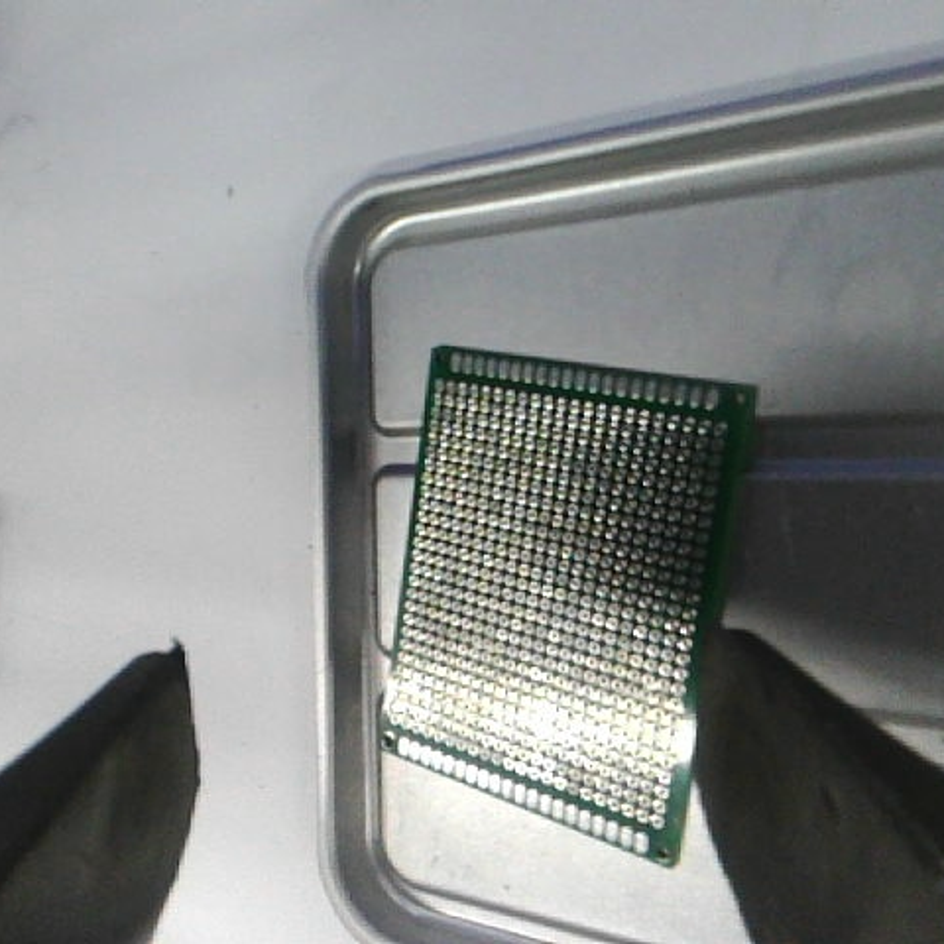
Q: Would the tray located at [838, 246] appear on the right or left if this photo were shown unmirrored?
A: right
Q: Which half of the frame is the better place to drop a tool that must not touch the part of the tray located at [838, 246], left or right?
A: left
